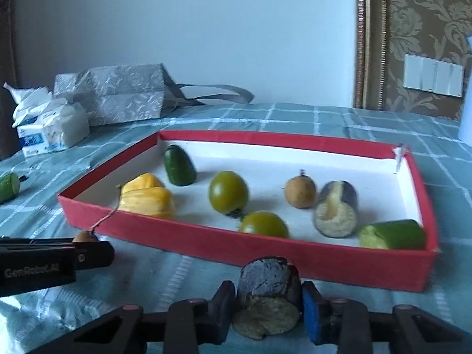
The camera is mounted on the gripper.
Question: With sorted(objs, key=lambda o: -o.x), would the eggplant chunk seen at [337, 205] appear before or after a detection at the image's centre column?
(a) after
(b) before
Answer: b

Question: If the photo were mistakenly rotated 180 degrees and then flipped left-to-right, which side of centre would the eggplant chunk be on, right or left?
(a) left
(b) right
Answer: b

